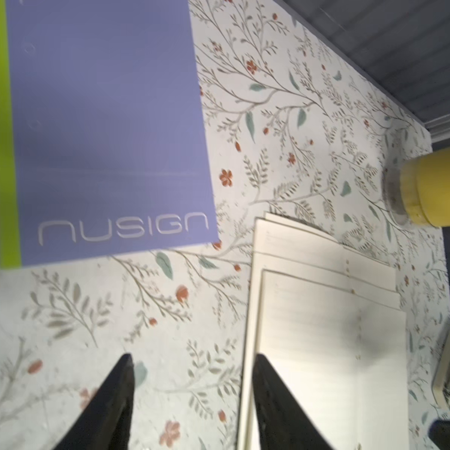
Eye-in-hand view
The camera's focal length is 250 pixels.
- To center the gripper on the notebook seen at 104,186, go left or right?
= left
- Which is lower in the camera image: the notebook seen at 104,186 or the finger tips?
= the finger tips
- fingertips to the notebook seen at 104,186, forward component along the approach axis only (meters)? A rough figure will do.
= 0.11
